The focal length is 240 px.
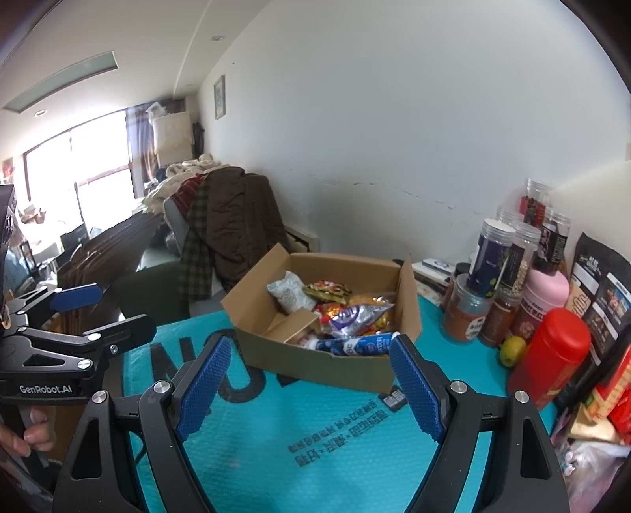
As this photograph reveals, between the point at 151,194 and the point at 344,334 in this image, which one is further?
the point at 151,194

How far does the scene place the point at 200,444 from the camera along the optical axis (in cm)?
23.6

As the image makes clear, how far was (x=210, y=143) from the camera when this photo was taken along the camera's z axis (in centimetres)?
220.4

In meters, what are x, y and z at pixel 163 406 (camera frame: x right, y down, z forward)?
(-0.052, 0.048, 0.064)

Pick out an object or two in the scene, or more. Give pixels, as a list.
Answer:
- red bottle [552, 354]

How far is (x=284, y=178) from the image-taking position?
1146mm

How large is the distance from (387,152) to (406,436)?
678 mm

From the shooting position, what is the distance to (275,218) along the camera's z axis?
1.000 m

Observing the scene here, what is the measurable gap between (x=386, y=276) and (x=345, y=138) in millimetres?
526

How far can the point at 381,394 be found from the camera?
0.312 metres

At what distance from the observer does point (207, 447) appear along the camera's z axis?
234 mm

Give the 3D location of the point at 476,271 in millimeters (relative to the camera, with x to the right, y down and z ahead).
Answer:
(257, 4, 316)

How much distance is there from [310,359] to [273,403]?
91mm

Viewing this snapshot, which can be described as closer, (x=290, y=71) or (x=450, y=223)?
(x=450, y=223)

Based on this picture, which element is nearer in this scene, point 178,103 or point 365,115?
point 365,115

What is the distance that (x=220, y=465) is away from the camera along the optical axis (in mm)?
214

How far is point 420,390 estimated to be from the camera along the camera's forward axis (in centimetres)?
7.9

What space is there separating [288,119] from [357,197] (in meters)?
0.539
